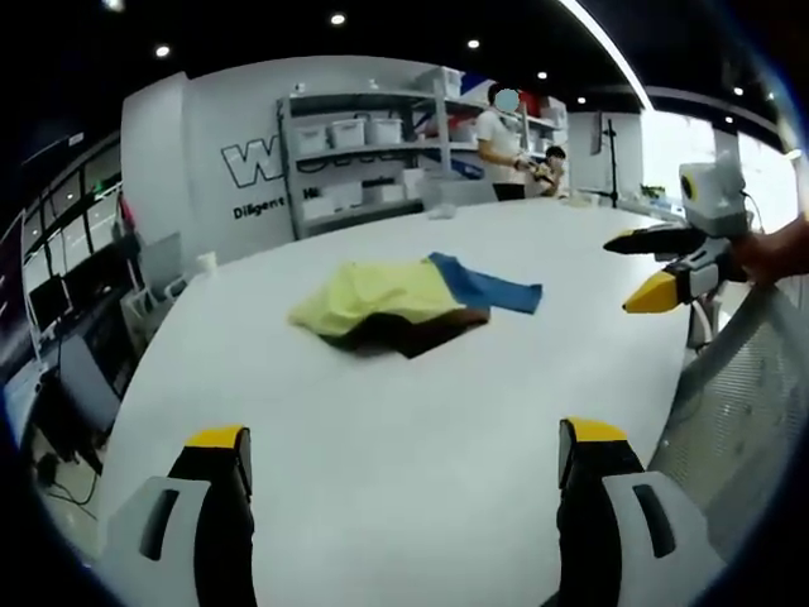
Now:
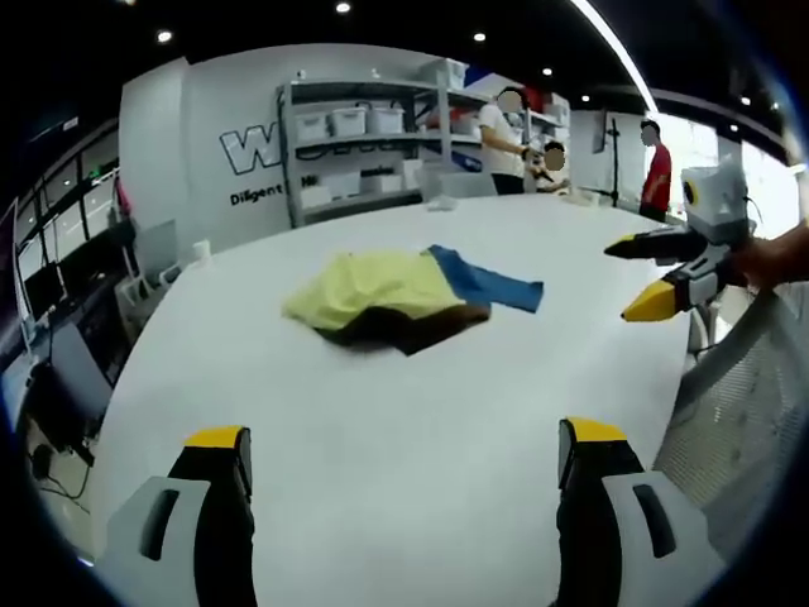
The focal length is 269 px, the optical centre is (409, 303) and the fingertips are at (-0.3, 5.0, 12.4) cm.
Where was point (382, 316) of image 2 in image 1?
[384, 322]
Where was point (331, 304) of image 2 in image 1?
[335, 311]
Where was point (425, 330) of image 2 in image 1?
[426, 334]
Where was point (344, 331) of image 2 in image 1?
[348, 337]
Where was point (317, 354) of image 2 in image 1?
[321, 360]
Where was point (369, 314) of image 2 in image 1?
[372, 320]
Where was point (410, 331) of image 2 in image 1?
[411, 336]
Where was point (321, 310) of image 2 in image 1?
[326, 317]
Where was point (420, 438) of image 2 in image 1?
[422, 437]
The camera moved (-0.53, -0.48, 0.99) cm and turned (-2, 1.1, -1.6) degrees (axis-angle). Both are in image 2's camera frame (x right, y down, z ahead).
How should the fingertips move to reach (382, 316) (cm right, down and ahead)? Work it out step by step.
In image 1: (384, 322)
Lens distortion: small
Corrected for the turn = (384, 322) rotated by (2, -1.1, 1.6) degrees = (378, 312)
Parallax in x = 378 − 382 = -4 px, too small to triangulate
Depth by eye ≈ 31.5 cm
Right of the camera = (x − centre x) × depth ÷ focal length = (382 − 409) × 31.5 ÷ 269 = -3.2 cm
Down from the camera = (y − centre y) × depth ÷ focal length = (316 − 303) × 31.5 ÷ 269 = 1.5 cm
From the fingertips = (right, down, depth) − fingertips = (-3.2, 1.5, 31.5) − (-0.3, 5.0, 12.4) = (-2.9, -3.5, 19.1) cm
Between the fingers? no
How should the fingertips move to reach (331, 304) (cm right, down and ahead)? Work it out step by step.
In image 1: (335, 311)
Lens distortion: small
Corrected for the turn = (335, 311) rotated by (2, -1.1, 1.6) degrees = (329, 299)
Parallax in y = 299 − 304 = -5 px, too small to triangulate
Depth by eye ≈ 33.0 cm
Right of the camera ≈ -9.8 cm
Down from the camera ≈ 0.1 cm
From the fingertips = (right, down, depth) − fingertips = (-9.8, 0.1, 33.0) − (-0.3, 5.0, 12.4) = (-9.5, -4.9, 20.6) cm
Between the fingers? no
